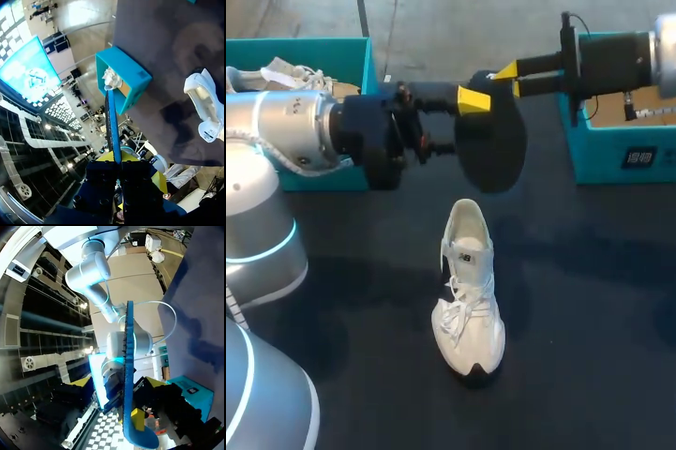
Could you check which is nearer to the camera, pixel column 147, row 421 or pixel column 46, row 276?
pixel column 147, row 421
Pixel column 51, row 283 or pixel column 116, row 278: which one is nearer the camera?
pixel column 116, row 278
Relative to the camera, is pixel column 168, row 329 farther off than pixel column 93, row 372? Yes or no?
No.
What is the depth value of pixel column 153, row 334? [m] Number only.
2.10
